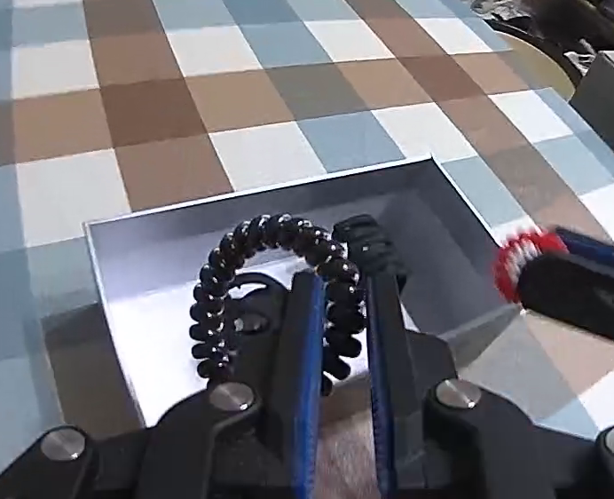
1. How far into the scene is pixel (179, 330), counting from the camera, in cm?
It's about 26.3 cm away.
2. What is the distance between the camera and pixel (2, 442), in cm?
Pixel (2, 442) sits about 20.8 cm away.
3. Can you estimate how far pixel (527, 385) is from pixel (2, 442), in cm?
That's roughly 27.0 cm.
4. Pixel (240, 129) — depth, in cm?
36.2 cm from the camera.
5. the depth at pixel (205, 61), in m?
Roughly 0.398 m.
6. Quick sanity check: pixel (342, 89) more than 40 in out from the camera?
No
